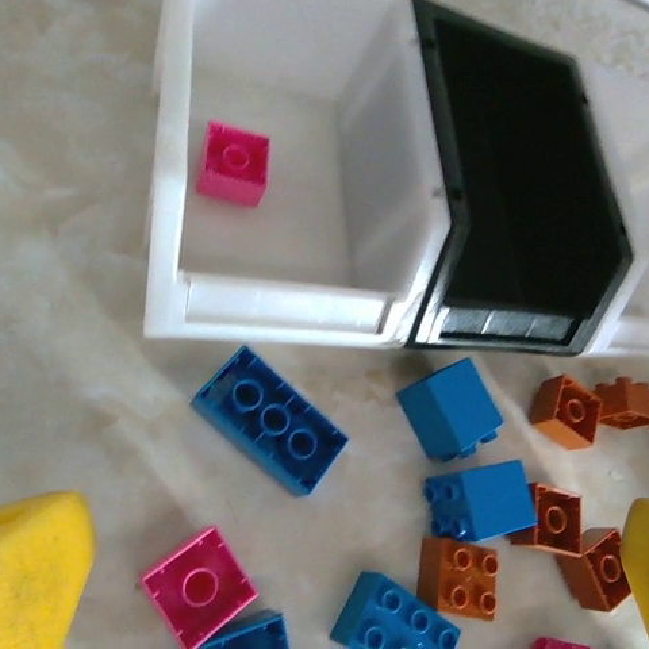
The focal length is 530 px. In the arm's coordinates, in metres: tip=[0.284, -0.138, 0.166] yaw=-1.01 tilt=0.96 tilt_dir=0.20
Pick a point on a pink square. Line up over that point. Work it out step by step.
Pink square: at (198, 587)
Spot straight below the gripper: (200, 542)
Gap right in the image: about 0.001 m
Gap up in the image: about -0.015 m
Image right, in the arm's axes = (cos(yaw), sin(yaw)) = (cos(-1.01), sin(-1.01)) = (0.532, -0.847)
Image up, in the arm's axes = (-sin(yaw), cos(yaw)) = (0.847, 0.532)
Move = gap right * image right + gap up * image up = 0.001 * (0.532, -0.847) + (-0.015) * (0.847, 0.532) = (-0.012, -0.009) m
New position = tip + move = (0.284, -0.138) + (-0.012, -0.009) = (0.272, -0.147) m
Distance to move = sqrt((-0.012)^2 + (-0.009)^2) = 0.015 m
Lined up to begin with (within 0.02 m)? 0.015 < 0.02, so yes
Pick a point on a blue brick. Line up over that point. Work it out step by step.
Blue brick: at (246, 399)
Spot straight below the gripper: (200, 542)
Gap right in the image: about 0.013 m
Gap up in the image: about 0.059 m
Image right, in the arm's axes = (cos(yaw), sin(yaw)) = (cos(-1.01), sin(-1.01)) = (0.532, -0.847)
Image up, in the arm's axes = (-sin(yaw), cos(yaw)) = (0.847, 0.532)
Move = gap right * image right + gap up * image up = 0.013 * (0.532, -0.847) + 0.059 * (0.847, 0.532) = (0.057, 0.020) m
New position = tip + move = (0.284, -0.138) + (0.057, 0.020) = (0.341, -0.118) m
Distance to move = sqrt(0.057^2 + 0.020^2) = 0.060 m
Lined up to begin with (within 0.02 m)? 0.060 >= 0.02, so no
